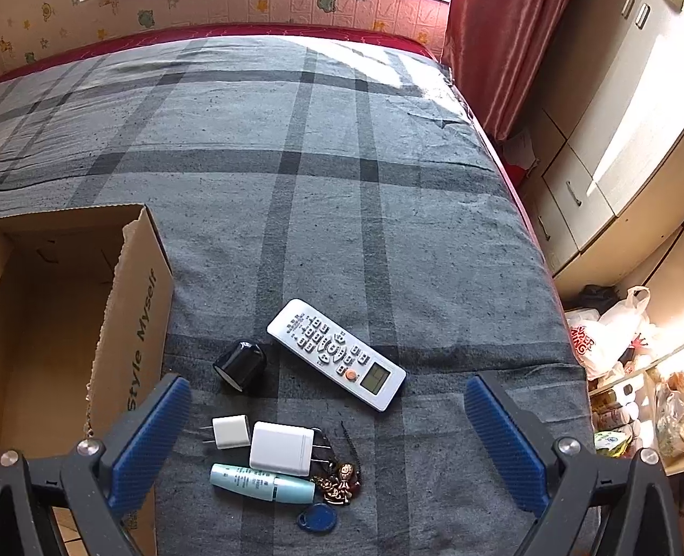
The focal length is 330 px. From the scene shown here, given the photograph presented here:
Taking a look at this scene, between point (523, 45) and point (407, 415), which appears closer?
point (407, 415)

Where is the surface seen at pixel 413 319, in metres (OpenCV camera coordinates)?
(0.076, 0.044, 0.349)

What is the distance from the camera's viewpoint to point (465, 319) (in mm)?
353

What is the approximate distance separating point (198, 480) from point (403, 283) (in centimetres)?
29.3

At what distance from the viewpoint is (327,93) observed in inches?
23.25

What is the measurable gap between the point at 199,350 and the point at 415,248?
27.4 centimetres

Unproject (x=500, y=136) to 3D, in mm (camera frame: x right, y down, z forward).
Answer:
(627, -552, 1118)

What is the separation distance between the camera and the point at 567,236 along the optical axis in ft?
3.17

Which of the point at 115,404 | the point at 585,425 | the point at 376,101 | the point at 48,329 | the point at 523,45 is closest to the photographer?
the point at 115,404

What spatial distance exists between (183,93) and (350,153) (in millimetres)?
379

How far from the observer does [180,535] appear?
19.5 centimetres

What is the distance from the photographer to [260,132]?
493mm

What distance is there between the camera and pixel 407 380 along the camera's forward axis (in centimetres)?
30.9

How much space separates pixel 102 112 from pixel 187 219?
1.389 ft

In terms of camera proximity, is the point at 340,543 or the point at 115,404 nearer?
the point at 115,404

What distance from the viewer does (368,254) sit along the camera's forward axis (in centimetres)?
38.7

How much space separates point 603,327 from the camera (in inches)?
37.02

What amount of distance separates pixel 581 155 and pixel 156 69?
1.29 metres

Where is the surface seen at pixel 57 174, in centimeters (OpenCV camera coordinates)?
(-48.5, -17.9, 39.3)

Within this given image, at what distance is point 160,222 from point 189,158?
0.430 ft

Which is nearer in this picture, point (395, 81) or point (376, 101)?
point (376, 101)

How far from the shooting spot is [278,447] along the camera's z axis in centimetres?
24.3

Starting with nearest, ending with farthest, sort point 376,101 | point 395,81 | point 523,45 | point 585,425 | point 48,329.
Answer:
1. point 48,329
2. point 585,425
3. point 376,101
4. point 395,81
5. point 523,45
